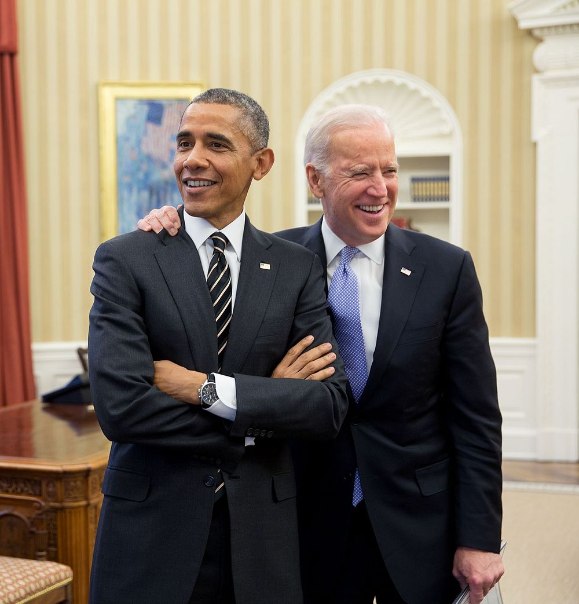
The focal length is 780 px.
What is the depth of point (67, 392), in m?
4.320
